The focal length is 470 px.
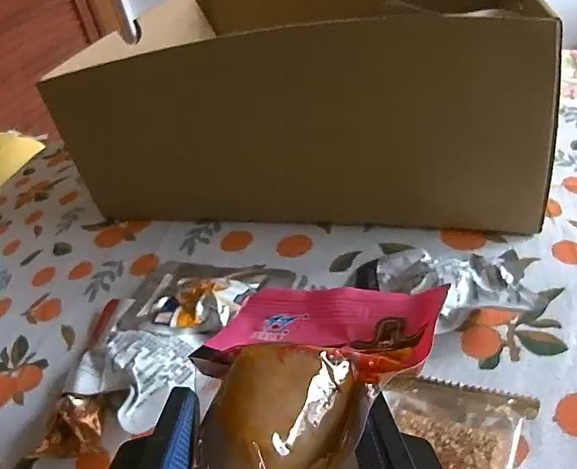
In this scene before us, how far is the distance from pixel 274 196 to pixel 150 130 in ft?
0.275

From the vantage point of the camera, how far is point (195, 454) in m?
0.100

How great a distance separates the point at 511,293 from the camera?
18.8cm

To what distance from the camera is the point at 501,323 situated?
19.9cm

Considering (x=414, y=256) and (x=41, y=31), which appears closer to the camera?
(x=414, y=256)

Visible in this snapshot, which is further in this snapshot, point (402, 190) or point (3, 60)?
point (3, 60)

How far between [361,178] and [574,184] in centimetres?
14.9

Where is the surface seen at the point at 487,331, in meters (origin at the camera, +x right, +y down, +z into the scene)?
(0.092, 0.043, 0.198)

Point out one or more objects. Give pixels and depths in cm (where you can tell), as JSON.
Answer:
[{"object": "red-and-clear pouch", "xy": [285, 451]}, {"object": "silver wrapper", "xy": [453, 272], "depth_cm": 20.2}]

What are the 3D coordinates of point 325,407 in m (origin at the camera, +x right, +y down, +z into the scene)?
(0.009, 0.040, 0.104)

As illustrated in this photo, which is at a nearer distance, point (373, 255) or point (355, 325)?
point (355, 325)

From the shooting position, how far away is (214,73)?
0.227 m

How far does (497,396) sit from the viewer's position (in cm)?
15.0

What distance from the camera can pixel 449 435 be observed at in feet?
0.473

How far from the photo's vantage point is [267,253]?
27.1 cm

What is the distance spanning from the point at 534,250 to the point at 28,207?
0.417m

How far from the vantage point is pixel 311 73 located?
21.4 cm

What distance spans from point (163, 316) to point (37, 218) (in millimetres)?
227
